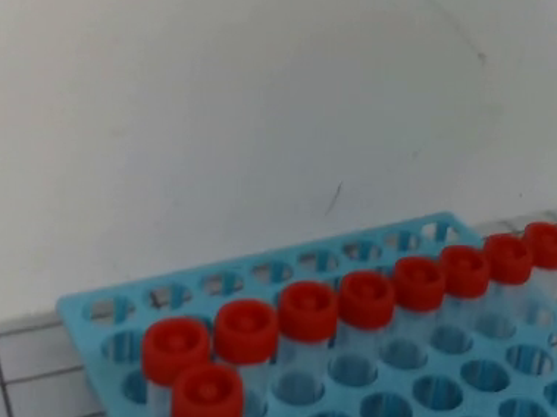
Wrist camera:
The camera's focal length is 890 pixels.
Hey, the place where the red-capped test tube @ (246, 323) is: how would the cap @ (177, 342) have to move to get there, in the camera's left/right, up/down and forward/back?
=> Right 2.7 cm / up 0.4 cm / forward 1.7 cm.
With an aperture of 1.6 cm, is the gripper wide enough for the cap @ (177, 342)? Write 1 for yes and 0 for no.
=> 0
